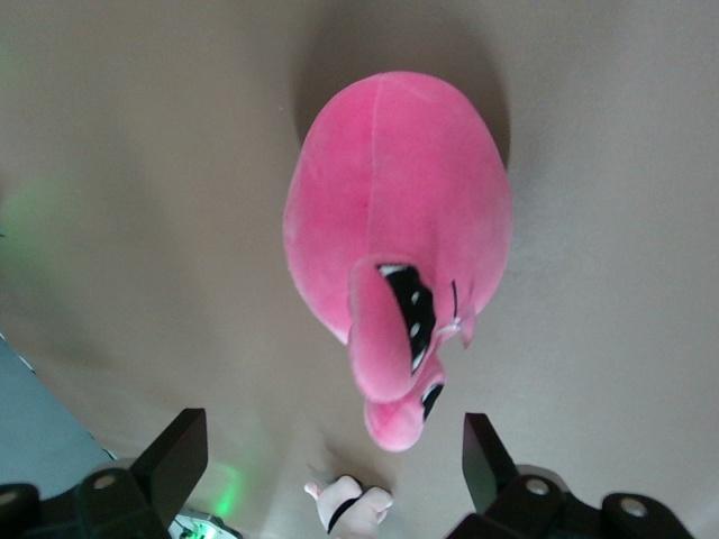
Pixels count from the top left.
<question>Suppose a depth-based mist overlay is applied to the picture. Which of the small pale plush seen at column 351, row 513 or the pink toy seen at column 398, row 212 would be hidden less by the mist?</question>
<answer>the pink toy</answer>
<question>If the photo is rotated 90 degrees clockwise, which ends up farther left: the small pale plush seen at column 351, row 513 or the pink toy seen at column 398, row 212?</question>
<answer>the small pale plush</answer>
